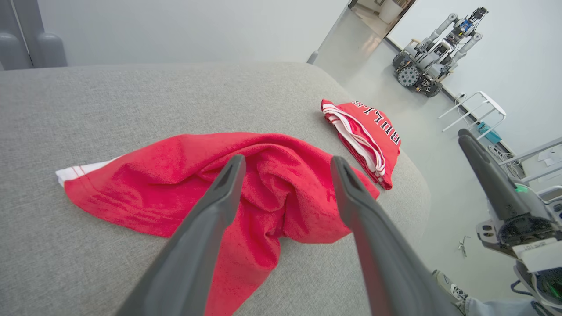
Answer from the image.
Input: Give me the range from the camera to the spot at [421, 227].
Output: About 41.7 cm.
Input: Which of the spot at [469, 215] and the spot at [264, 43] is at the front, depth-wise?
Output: The spot at [264, 43] is closer.
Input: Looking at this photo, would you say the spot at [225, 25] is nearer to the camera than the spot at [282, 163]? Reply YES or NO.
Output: NO.
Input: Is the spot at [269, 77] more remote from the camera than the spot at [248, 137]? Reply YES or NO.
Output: YES.
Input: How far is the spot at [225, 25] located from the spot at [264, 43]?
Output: It's about 19.7 cm.
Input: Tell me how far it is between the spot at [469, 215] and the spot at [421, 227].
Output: approx 161.6 cm
